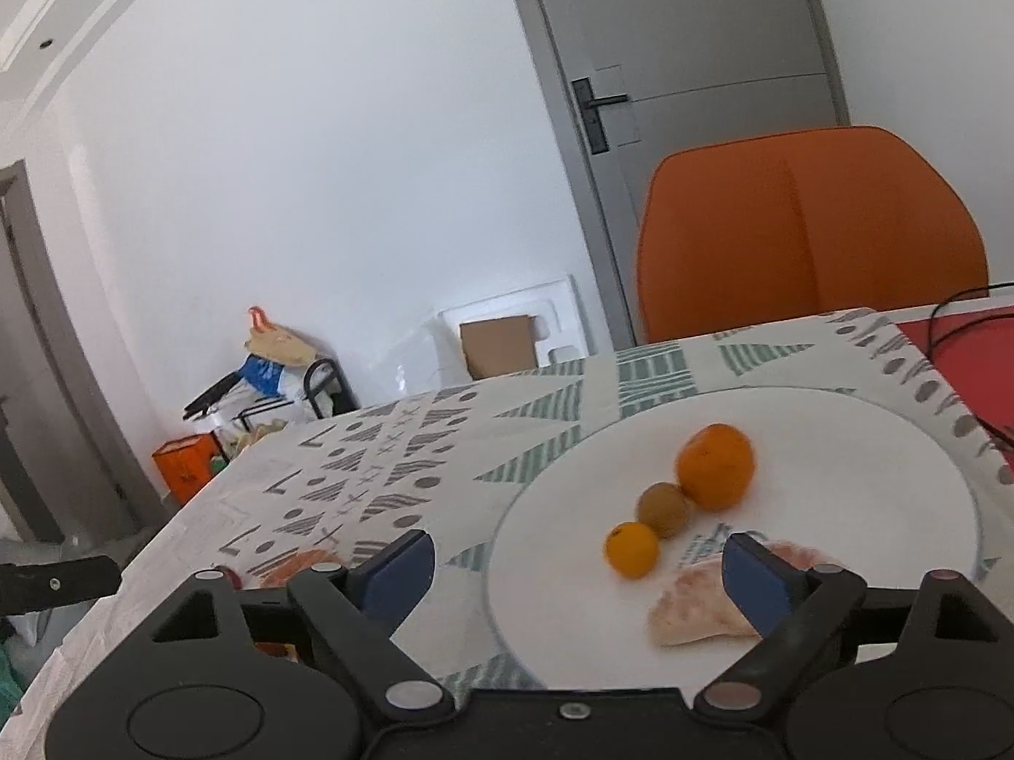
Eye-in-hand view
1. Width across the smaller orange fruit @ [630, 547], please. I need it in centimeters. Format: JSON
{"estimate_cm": 2.5}
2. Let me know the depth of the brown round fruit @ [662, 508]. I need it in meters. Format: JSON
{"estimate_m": 0.246}
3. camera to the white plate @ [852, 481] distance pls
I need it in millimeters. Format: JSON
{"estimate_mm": 229}
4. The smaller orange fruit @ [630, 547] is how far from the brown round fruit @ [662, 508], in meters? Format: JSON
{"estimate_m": 0.027}
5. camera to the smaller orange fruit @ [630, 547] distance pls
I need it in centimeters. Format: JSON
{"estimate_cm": 23.1}
